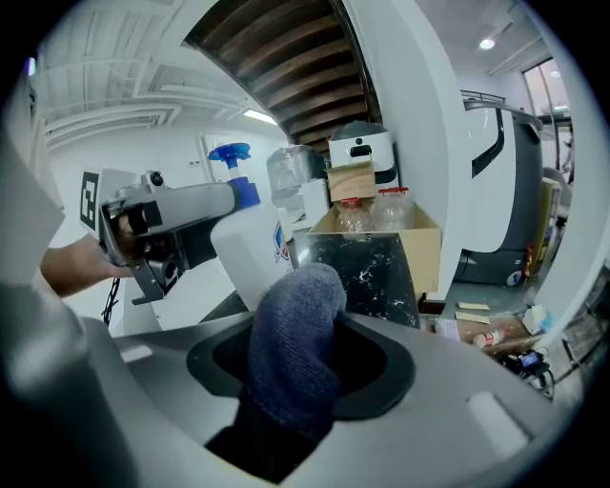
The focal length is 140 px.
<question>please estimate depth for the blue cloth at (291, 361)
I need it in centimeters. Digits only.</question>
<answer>6.3</answer>
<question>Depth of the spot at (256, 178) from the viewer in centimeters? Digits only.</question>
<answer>299.3</answer>
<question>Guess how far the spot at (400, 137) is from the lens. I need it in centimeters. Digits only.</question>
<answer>83.7</answer>
